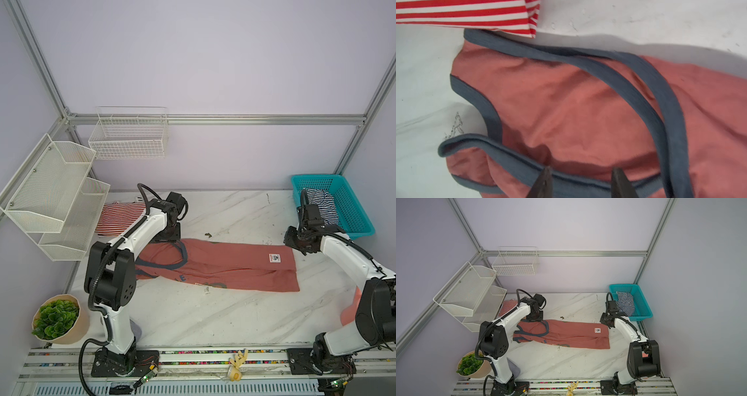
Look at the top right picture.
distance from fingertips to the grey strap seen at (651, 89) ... 93 millimeters.
